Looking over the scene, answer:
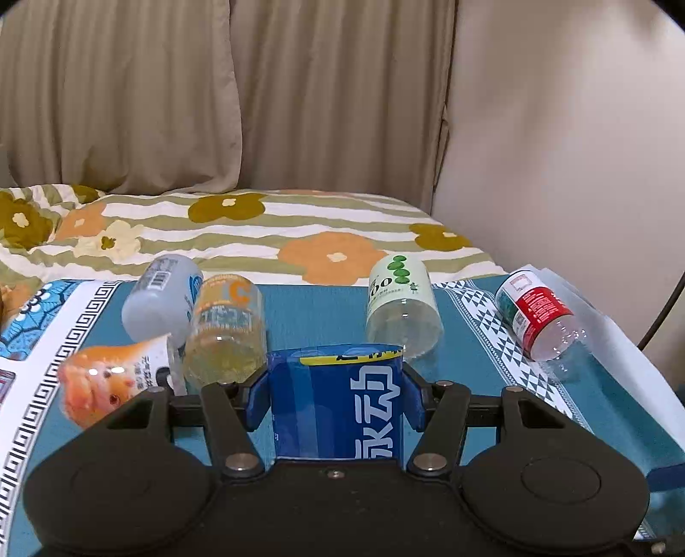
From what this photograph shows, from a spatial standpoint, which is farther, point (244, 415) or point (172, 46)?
point (172, 46)

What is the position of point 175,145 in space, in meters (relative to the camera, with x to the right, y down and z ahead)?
(-0.657, -0.626, 1.083)

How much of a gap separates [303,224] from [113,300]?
2.264 feet

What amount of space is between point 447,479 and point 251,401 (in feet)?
0.235

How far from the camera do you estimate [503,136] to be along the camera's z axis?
862 millimetres

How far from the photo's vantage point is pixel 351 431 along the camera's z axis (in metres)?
0.120

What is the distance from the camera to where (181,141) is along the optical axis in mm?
1076

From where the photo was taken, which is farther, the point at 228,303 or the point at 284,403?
the point at 228,303

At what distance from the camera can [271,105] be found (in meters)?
1.117

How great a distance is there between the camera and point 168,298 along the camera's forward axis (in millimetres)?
225

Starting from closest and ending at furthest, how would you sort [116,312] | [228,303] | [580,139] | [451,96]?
[228,303]
[116,312]
[580,139]
[451,96]

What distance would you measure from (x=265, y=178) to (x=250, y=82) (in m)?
0.429

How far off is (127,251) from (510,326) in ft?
3.030

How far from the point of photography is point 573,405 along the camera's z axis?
0.232 metres

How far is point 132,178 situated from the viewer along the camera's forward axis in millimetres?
1162

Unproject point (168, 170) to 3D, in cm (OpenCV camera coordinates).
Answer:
(-71.0, -54.0, 114.4)

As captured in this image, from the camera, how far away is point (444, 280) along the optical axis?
2.319 feet

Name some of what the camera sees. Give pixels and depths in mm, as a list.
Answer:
- blue cup [338, 407]: 120 mm
